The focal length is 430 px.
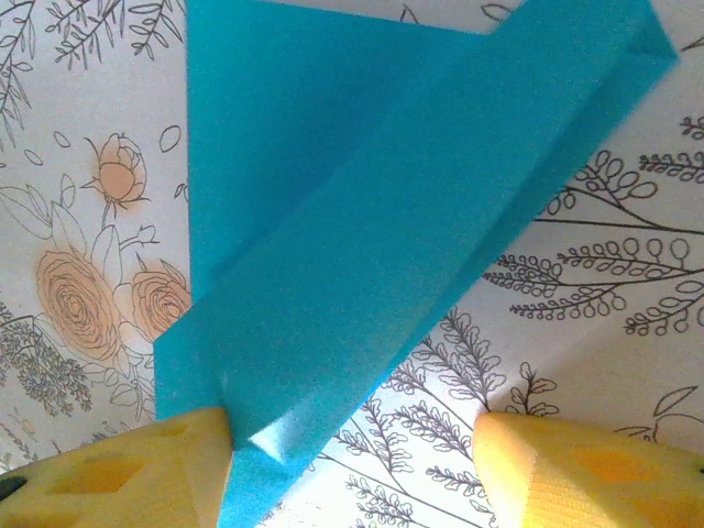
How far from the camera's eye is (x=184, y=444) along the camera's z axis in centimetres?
7.3

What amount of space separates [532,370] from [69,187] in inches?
5.02

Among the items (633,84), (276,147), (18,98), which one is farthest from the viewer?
(18,98)

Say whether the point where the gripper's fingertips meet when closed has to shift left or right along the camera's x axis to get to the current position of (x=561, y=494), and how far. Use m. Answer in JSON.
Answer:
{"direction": "right", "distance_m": 0.030}

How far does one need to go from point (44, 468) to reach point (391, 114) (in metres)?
0.080

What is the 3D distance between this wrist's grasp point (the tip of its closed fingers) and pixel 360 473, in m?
0.025

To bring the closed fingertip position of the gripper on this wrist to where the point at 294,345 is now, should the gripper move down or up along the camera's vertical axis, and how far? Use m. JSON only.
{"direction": "up", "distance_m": 0.018}

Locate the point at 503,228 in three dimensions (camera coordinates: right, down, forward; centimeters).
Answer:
(2.5, -0.6, 7.3)

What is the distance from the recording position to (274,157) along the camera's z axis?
0.087 m

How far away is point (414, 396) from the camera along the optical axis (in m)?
0.095

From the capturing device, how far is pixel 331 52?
76 mm

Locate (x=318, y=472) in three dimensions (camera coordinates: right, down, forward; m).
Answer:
(-0.010, 0.057, 0.116)

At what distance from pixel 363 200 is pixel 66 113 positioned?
0.285 ft

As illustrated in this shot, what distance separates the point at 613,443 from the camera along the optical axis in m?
0.070

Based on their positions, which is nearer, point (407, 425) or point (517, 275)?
point (517, 275)

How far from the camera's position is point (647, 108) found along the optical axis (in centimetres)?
6.1

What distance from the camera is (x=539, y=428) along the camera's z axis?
77 millimetres

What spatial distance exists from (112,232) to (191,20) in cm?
6.2

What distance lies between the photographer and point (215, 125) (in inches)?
3.61

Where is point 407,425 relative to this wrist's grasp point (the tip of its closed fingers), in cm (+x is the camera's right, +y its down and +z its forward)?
(1.1, 0.1, 0.5)

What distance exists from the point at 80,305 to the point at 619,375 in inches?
5.87

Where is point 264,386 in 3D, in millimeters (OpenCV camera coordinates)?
(-21, 29, 100)

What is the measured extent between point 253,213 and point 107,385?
3.87 inches

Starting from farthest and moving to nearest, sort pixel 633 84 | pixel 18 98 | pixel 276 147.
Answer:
pixel 18 98
pixel 276 147
pixel 633 84

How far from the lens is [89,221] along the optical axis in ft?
0.398

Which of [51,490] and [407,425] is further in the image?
[407,425]
